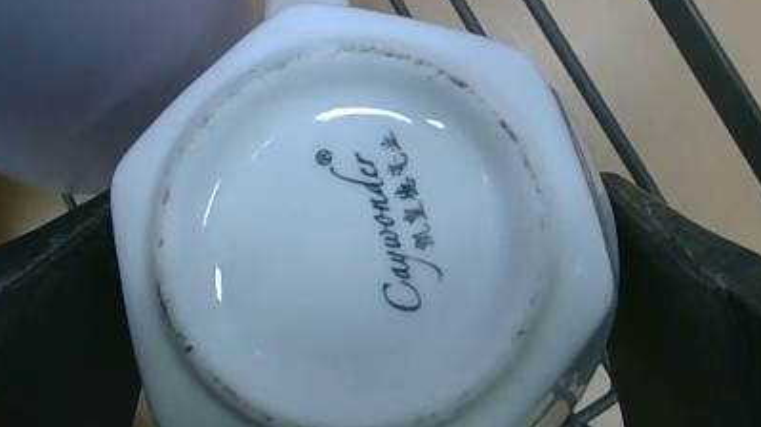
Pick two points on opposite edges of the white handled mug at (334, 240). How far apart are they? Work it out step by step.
Actual size ≈ 6.2 cm
Edges: (150, 125), (580, 394)
Size in the image = √((580 − 150)² + (394 − 125)²) = 507 px
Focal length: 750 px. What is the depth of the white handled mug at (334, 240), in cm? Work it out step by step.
Distance from the camera = focal length × actual size ÷ size in the image = 750 × 6.2 ÷ 507 = 9.2 cm
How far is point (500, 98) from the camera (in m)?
0.091
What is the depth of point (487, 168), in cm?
8.9
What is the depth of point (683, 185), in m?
0.235
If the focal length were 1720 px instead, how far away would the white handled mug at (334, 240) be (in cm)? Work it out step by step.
Distance from the camera = focal length × actual size ÷ size in the image = 1720 × 6.2 ÷ 507 = 21.0 cm
